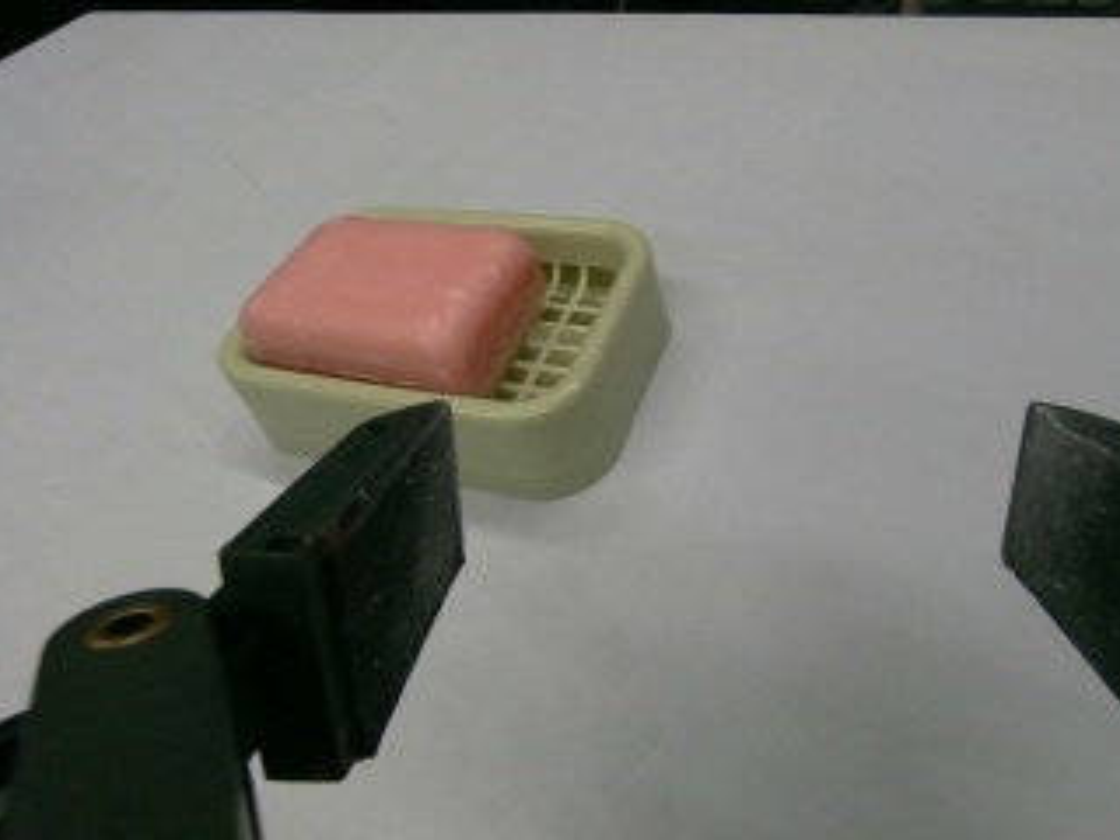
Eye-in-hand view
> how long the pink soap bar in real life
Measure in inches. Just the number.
3.1
